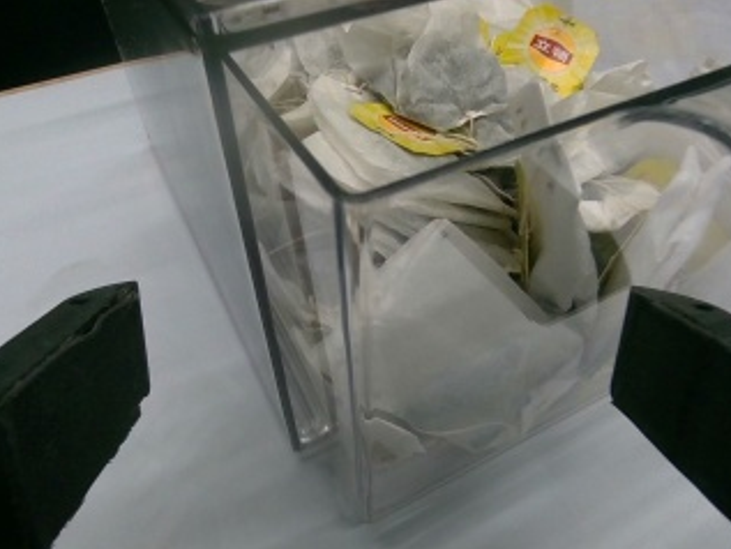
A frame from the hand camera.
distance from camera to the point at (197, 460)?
Around 0.136 m.

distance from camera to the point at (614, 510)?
Around 0.129 m.

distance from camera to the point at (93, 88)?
Around 0.292 m.

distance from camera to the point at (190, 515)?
Around 0.126 m.

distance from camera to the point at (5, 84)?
Around 1.427 m.

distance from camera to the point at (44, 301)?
Around 0.175 m.

